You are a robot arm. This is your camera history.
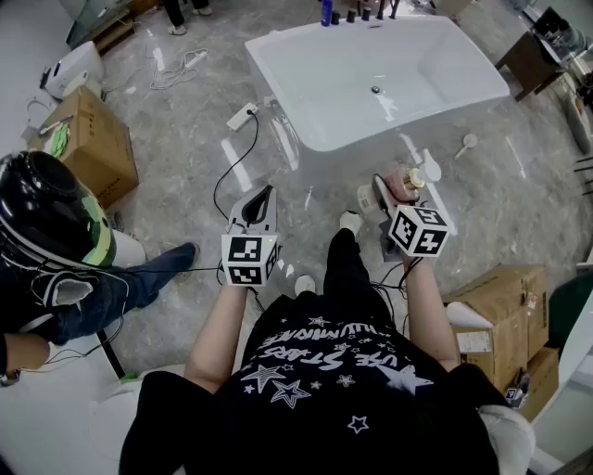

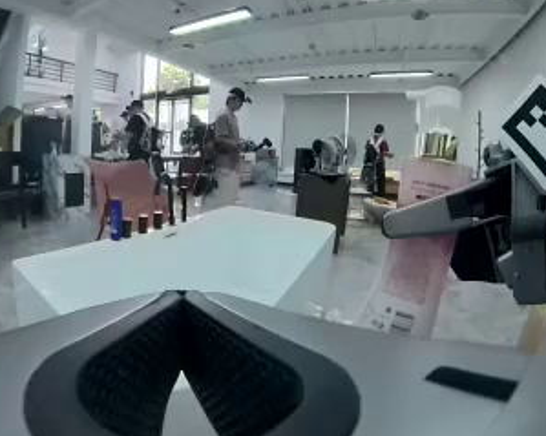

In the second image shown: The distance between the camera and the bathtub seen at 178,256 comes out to 1.4 metres.
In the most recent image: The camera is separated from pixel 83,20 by 2.5 metres.
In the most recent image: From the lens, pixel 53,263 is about 0.8 metres away.
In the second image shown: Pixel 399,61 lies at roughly 4.5 metres from the camera.
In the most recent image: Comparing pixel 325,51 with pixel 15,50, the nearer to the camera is pixel 15,50.
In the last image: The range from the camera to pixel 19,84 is 2.1 metres.
